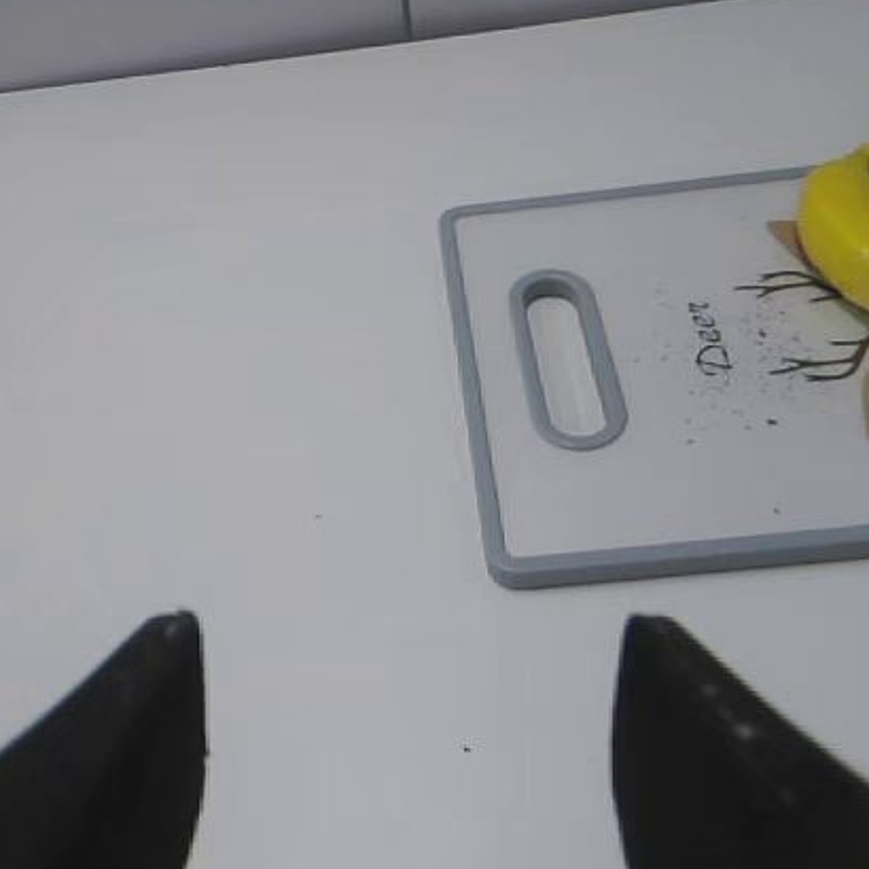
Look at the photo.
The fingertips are 9 inches off the table.
